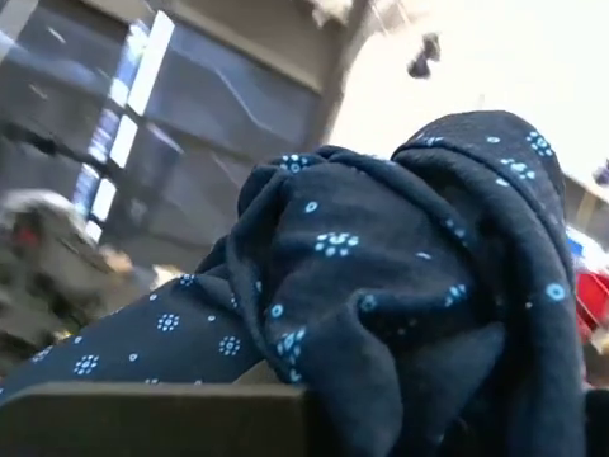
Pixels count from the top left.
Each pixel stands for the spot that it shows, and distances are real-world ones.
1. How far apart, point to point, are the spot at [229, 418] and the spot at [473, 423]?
0.041 metres
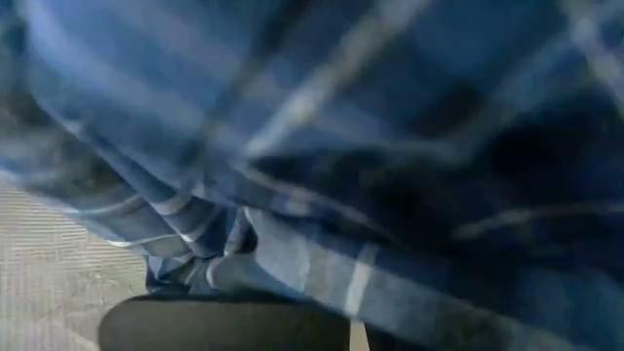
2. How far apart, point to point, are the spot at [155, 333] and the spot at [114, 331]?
0.005 metres
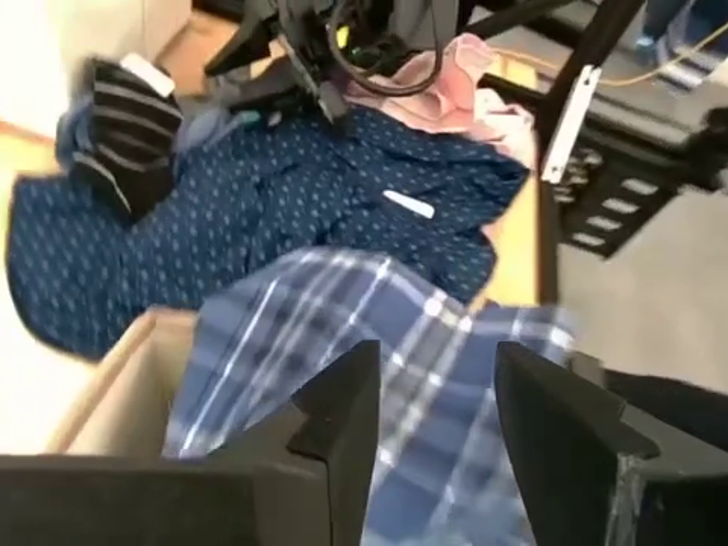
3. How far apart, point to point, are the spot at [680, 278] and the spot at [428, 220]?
2.005 metres
